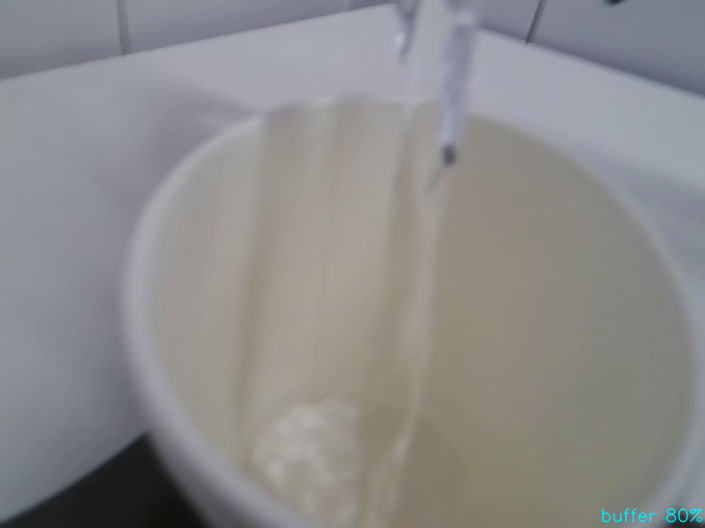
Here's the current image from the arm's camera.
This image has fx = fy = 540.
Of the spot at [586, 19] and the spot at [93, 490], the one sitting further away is the spot at [586, 19].
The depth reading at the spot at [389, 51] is 19 inches.
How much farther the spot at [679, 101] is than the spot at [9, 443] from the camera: 14 inches.
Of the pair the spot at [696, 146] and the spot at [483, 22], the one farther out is the spot at [483, 22].
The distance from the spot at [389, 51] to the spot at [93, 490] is 18 inches.
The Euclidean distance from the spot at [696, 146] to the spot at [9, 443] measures 18 inches.
